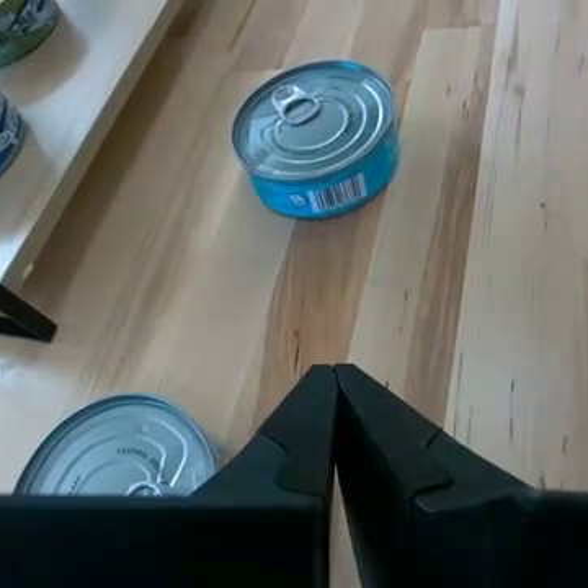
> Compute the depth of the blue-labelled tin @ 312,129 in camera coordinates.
About 26.5 centimetres from the camera.
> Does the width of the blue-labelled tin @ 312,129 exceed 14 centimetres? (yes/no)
no
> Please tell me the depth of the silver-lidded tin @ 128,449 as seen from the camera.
I'd say 20.3 centimetres.
